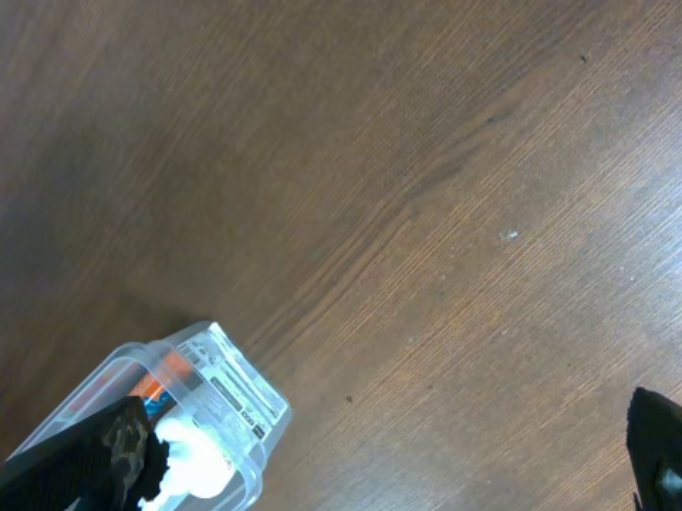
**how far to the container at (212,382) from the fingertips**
273 millimeters

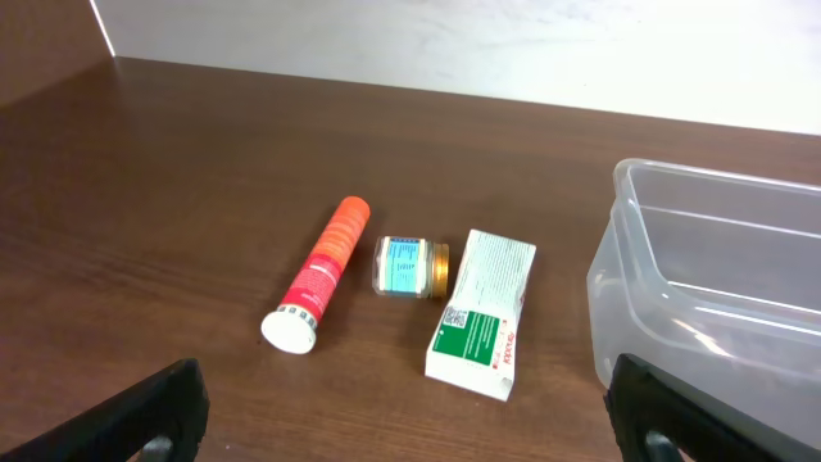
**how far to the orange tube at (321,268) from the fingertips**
200 millimeters

